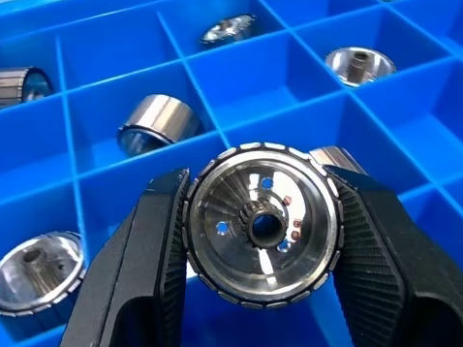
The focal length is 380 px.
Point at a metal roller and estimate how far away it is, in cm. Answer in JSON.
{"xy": [264, 212], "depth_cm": 8.1}
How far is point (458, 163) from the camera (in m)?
0.172
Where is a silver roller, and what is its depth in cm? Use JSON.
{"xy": [163, 120], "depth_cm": 15.7}
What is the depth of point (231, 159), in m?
0.087
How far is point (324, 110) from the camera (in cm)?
16.1
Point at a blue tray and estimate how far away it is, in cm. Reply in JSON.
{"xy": [6, 176], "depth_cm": 17.6}
